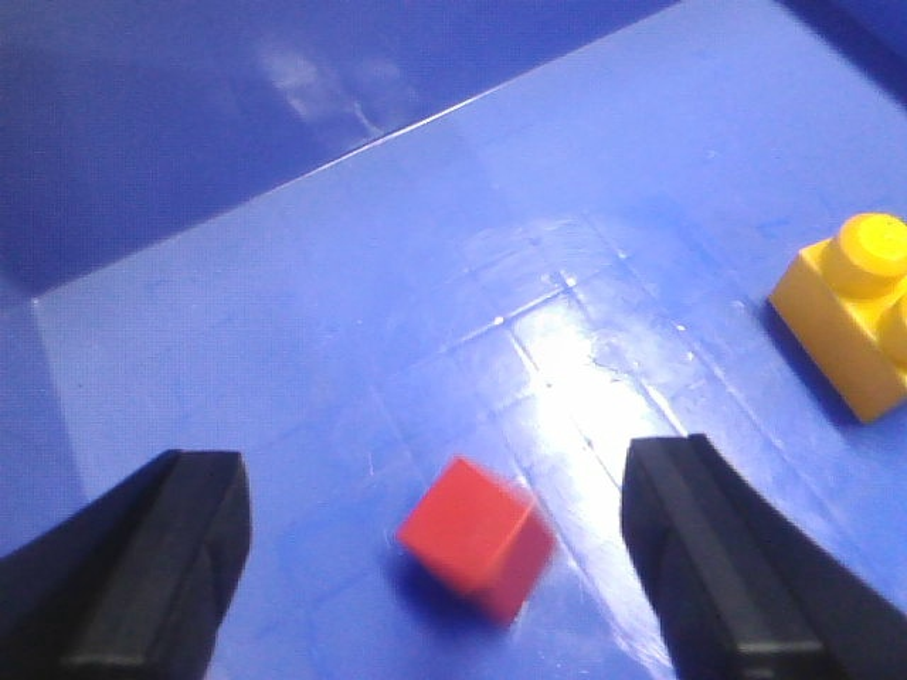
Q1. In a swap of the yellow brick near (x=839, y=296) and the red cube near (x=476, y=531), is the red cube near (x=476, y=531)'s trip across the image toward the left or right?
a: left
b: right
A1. b

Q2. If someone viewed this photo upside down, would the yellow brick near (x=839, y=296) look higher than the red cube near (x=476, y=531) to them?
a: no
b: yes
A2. a

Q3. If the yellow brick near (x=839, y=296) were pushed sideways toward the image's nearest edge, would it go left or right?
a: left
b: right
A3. b

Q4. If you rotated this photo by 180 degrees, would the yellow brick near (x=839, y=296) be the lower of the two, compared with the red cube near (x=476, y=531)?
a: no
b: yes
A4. b

